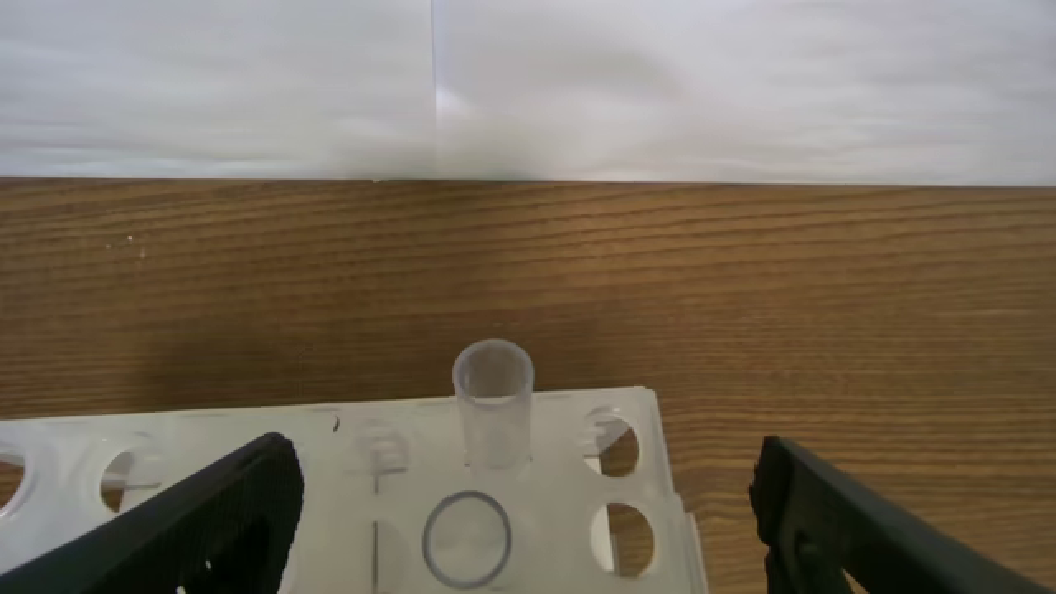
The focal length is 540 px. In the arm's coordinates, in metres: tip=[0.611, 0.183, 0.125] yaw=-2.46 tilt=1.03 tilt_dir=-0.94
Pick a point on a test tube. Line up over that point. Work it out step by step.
Test tube: pixel (492, 372)
Going straight down, the gripper lands at: (510, 510)
Error right in the picture: about -0.007 m
Error up in the picture: about 0.038 m
Picture right, in the arm's axes = (cos(yaw), sin(yaw)) = (cos(-2.46), sin(-2.46)) = (-0.777, -0.630)
Picture up, in the arm's axes = (-sin(yaw), cos(yaw)) = (0.630, -0.777)
Move = error right * picture right + error up * picture up = -0.007 * (-0.777, -0.630) + 0.038 * (0.630, -0.777) = (0.029, -0.025) m
Goal = tip + move = (0.611, 0.183) + (0.029, -0.025) = (0.640, 0.158) m
Distance to move = sqrt(0.029^2 + (-0.025)^2) = 0.038 m
Already lined up (within 0.02 m)? 0.038 >= 0.02, so no
